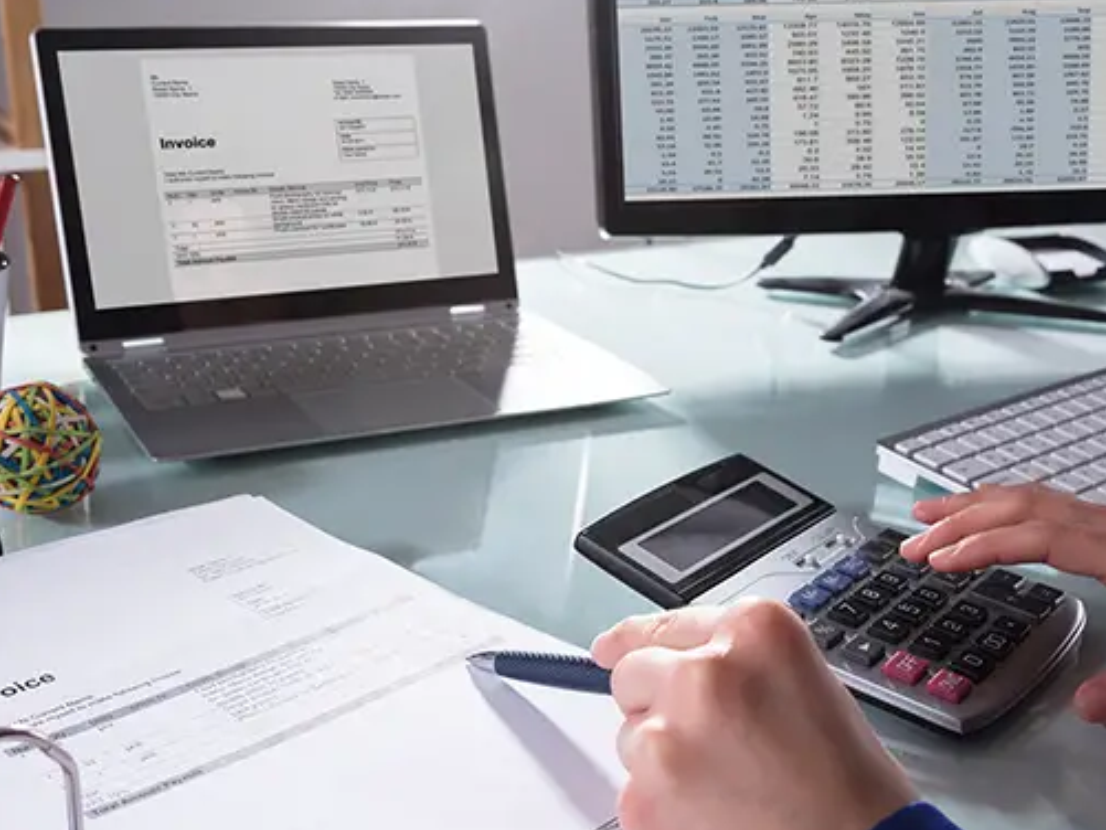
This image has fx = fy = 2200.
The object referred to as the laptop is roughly 14 in long.
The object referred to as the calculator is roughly 7 in long.
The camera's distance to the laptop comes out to 46 in.
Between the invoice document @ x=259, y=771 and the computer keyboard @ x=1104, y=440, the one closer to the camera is the invoice document.
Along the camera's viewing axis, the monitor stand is 52 in out.
